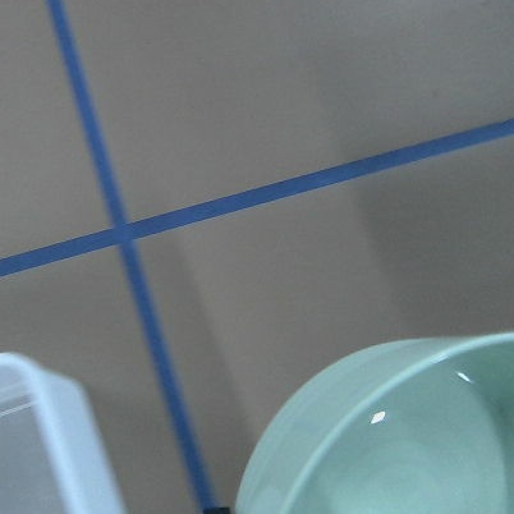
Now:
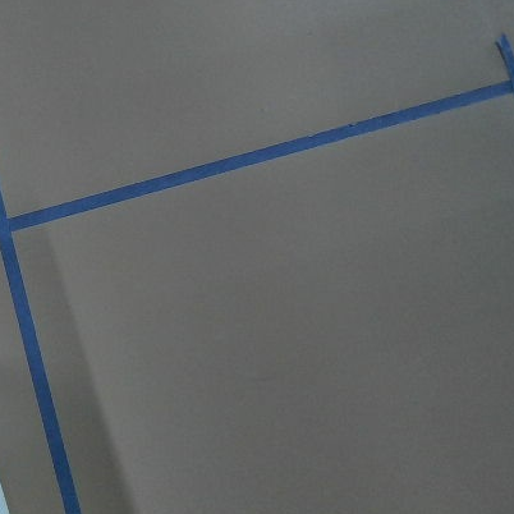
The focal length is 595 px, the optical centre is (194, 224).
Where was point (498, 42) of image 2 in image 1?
out of view
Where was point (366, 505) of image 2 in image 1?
out of view
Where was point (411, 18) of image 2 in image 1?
out of view
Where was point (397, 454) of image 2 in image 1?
out of view
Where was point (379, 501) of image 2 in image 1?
out of view
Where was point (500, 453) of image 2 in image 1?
out of view
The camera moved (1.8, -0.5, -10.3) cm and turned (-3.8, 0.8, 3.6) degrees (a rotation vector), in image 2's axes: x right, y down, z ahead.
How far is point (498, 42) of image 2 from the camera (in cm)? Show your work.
Same point in image 1: out of view, so can't triangulate
Estimated depth ≈ 45.4 cm
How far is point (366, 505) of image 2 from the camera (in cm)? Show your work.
Same point in image 1: out of view, so can't triangulate
Estimated depth ≈ 40.2 cm
